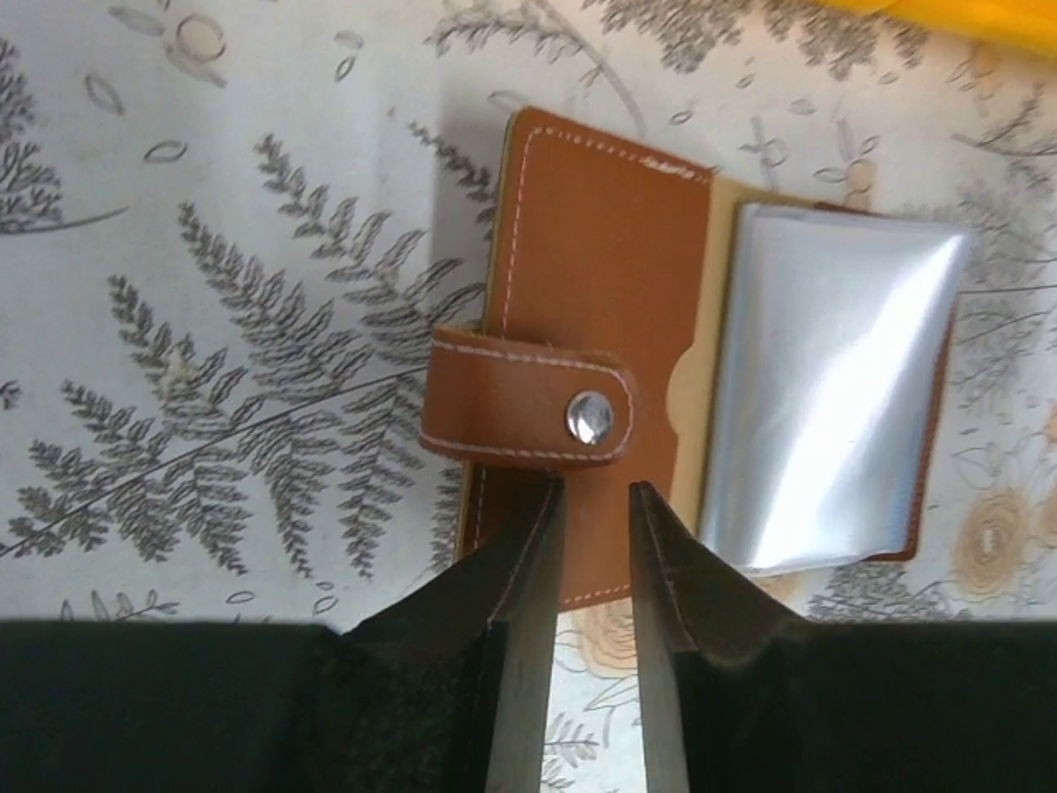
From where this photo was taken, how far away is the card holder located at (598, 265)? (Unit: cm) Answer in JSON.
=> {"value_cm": 15.2}
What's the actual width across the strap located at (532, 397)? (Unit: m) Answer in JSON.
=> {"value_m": 0.023}
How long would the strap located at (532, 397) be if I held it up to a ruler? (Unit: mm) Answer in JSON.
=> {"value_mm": 39}
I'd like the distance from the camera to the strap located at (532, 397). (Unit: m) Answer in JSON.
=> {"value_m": 0.128}
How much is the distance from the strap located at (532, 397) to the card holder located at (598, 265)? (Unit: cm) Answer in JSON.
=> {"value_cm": 3.9}
